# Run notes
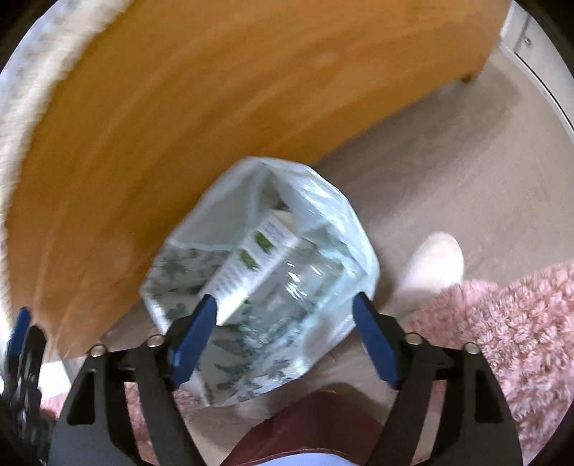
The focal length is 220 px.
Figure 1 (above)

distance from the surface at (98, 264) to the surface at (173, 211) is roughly 14.7 cm
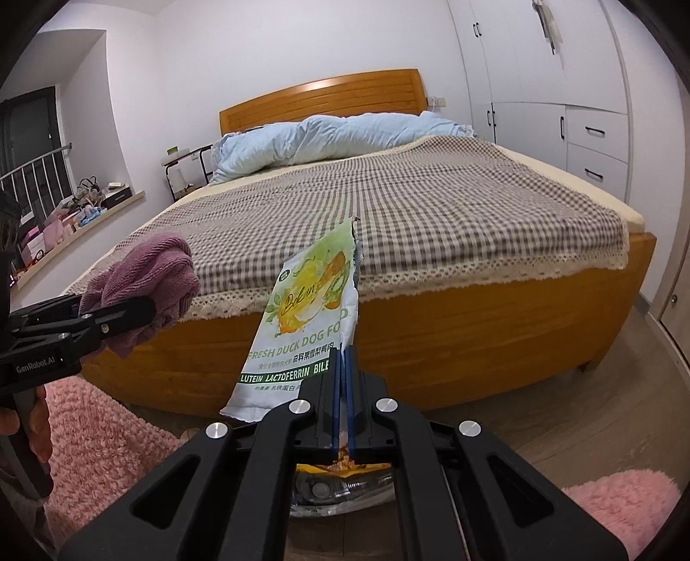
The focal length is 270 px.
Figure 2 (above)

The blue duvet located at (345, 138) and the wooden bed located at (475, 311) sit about 97.8 cm from each other.
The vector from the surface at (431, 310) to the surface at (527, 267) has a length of 14.9 cm.
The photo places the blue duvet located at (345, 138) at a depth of 103.0 cm.
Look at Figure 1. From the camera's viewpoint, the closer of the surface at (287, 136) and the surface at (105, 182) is the surface at (105, 182).
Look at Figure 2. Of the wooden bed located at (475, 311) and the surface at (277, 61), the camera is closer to the wooden bed located at (475, 311).
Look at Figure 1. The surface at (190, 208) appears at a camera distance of 26.0 cm.
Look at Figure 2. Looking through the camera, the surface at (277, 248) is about 35.0 cm away.
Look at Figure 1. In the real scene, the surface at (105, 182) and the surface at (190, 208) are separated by 12.1 cm, point to point.
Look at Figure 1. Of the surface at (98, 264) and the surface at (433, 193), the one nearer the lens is the surface at (98, 264).
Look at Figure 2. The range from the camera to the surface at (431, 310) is 34.3 cm.
